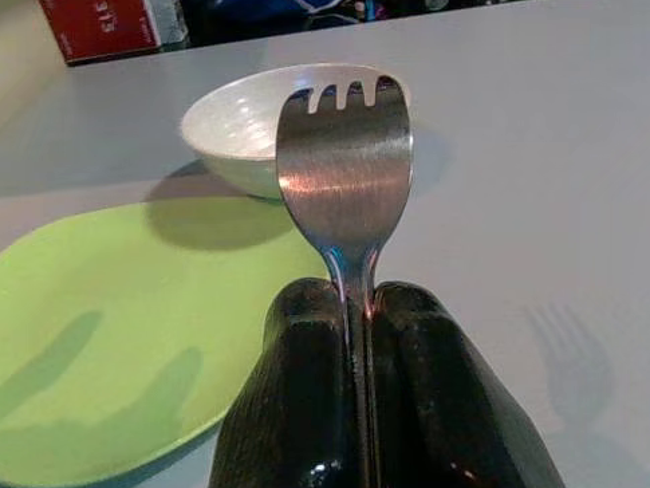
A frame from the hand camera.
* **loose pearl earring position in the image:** Loose pearl earring not visible.
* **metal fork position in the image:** (346, 166)
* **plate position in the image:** (122, 341)
